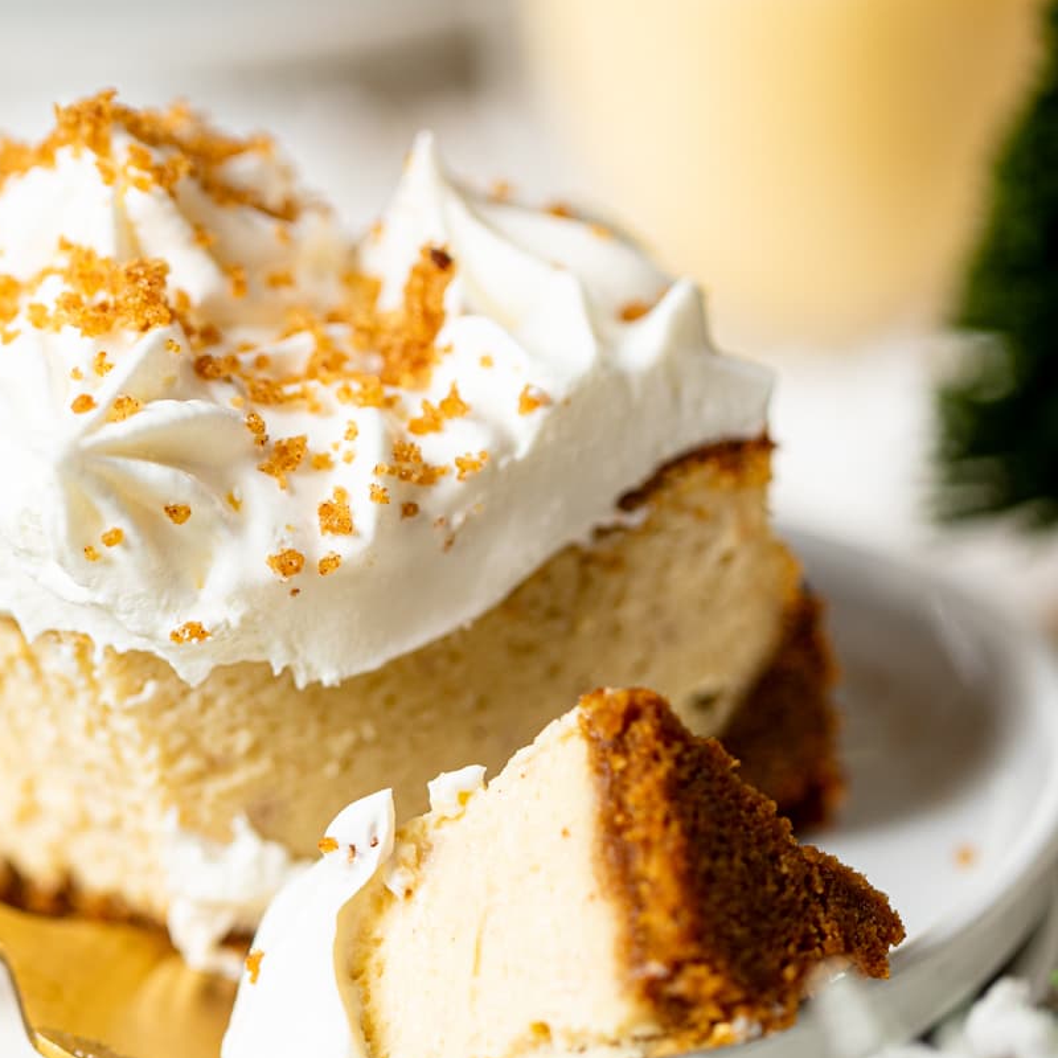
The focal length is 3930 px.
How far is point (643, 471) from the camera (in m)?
0.372
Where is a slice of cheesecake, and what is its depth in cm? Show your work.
Location: (545, 923)
Edge pixels: (236, 1013), (831, 857)
Apparent span = √((831 - 236)² + (1013 - 857)²) = 615 px
Physical span ≈ 5.1 cm
Depth = focal length · physical span / apparent span = 3930 · 5.1 / 615 = 32.6 cm
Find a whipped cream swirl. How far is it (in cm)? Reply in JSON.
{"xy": [254, 402], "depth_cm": 36.1}
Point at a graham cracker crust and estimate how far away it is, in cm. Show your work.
Location: (718, 881)
Edge pixels: (590, 700), (799, 1004)
Apparent span = √((799 - 590)² + (1004 - 700)²) = 369 px
Physical span ≈ 3.0 cm
Depth = focal length · physical span / apparent span = 3930 · 3.0 / 369 = 32.0 cm
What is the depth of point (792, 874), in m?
0.327
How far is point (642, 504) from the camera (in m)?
0.374
